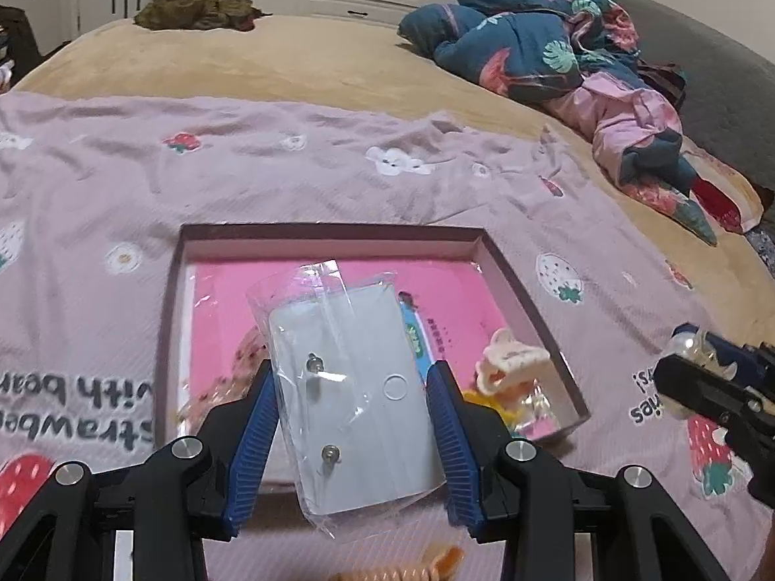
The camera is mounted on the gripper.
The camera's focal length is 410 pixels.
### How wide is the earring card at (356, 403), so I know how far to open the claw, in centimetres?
about 3.9 cm

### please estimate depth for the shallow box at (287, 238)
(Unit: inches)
about 14.3 in

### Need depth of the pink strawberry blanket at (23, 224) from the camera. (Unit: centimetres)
about 31.5 cm

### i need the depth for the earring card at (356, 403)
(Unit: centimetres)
about 10.8 cm

